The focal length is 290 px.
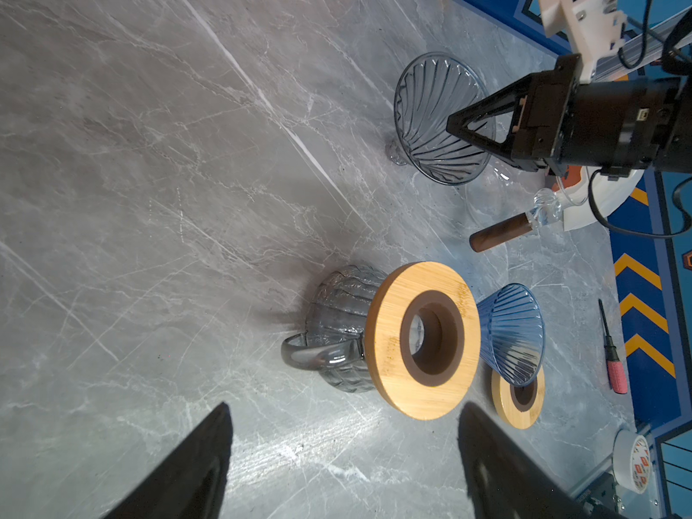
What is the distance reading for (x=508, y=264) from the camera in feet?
1.416

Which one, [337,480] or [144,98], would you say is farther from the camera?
[337,480]

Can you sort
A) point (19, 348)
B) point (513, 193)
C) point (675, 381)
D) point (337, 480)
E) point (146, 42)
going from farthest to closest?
point (675, 381)
point (513, 193)
point (337, 480)
point (146, 42)
point (19, 348)

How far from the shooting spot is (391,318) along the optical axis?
0.611ft

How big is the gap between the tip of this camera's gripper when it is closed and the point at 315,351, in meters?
0.099

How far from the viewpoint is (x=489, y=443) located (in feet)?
0.261

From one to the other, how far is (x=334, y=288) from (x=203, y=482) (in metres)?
0.181

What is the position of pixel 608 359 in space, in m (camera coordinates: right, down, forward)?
(0.496, 0.176, 0.549)

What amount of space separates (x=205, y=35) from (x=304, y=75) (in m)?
0.090

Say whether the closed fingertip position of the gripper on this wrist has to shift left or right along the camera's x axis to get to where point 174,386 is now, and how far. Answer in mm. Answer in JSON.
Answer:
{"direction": "left", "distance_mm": 127}

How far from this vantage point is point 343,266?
29.4 cm

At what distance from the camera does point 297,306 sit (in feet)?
0.883

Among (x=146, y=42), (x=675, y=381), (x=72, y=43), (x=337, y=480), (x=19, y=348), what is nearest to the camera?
(x=19, y=348)

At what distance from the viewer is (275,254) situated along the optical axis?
0.862ft

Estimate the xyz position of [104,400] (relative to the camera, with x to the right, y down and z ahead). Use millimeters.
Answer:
(-163, 89, 199)

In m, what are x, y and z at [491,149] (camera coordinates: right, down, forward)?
(0.131, -0.093, 0.260)

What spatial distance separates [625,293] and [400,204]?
2.147 ft

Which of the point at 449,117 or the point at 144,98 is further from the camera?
the point at 449,117

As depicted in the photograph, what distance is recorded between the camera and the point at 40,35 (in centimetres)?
19.7

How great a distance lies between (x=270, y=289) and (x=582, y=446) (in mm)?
581

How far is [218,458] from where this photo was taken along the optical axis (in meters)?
0.082

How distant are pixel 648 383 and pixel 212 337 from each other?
87.0cm

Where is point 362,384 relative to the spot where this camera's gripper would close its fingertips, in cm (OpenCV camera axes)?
(1.3, 4.4, 13.9)

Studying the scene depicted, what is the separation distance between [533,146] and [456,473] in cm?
34.1

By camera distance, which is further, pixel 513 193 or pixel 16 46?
pixel 513 193

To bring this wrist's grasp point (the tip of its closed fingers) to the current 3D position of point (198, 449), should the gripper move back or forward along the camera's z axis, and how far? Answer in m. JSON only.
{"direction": "back", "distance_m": 0.022}

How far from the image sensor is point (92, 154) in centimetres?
20.6
